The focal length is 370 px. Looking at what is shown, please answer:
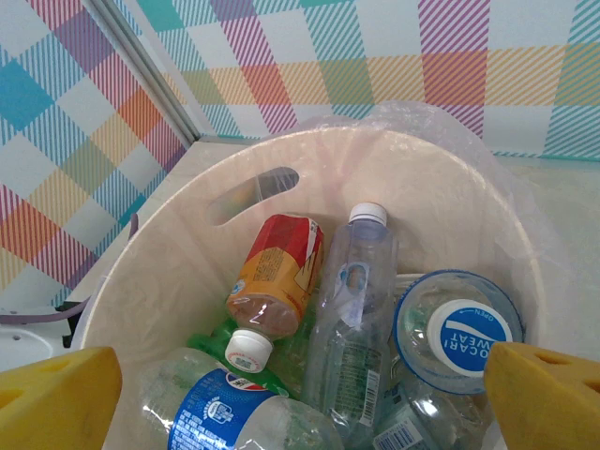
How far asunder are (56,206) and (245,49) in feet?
1.59

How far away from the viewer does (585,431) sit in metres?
0.06

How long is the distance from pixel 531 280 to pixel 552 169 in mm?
479

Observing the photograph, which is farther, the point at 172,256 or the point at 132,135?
the point at 132,135

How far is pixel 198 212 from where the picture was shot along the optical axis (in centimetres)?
30.5

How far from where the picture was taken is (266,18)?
1.980ft

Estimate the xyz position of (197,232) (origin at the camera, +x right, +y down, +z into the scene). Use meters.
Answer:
(-0.083, 0.005, 0.310)

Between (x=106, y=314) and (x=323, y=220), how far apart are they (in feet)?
0.67

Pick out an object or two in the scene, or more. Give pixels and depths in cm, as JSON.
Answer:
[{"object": "bin", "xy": [187, 272], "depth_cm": 31.0}]

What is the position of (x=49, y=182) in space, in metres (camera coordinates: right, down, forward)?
(-0.481, -0.086, 0.712)

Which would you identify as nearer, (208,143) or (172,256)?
(172,256)

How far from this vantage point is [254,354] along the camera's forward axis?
0.830 ft

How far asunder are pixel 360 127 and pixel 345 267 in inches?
4.15

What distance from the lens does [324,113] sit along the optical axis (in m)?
0.72

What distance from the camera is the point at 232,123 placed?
0.87m

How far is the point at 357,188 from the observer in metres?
0.32

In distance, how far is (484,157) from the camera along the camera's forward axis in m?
0.21
